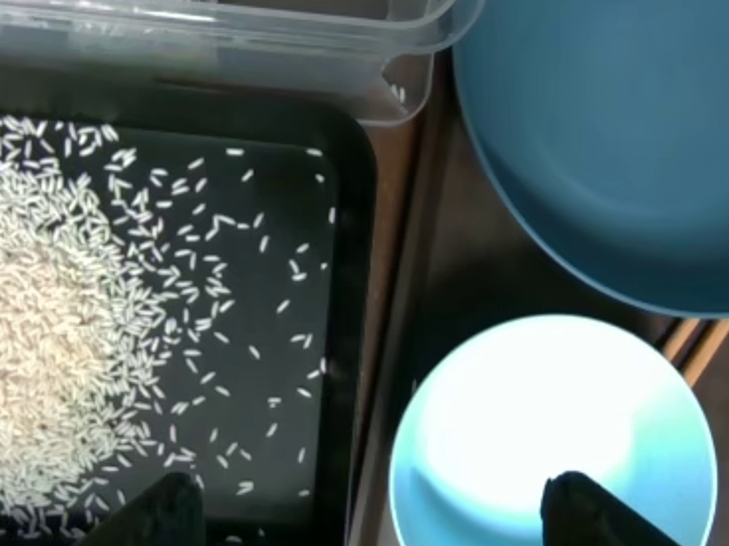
depth of the black tray near <276, 529>
No need to be exact. 271 mm
Along the viewing direction, how far away is point <68, 90>? No need to be exact. 242 mm
Taking 460 mm as the threshold, is point <617, 78> beyond it from the camera? no
Is distance camera to point <571, 190> smaller than 500 mm? yes
Point <335, 6>: less than 440 mm from camera? yes
Along the viewing direction, how far away is point <565, 238>? No need to be exact. 267 mm
Estimate the camera's range to point <454, 200>. No need to be exact. 277 mm
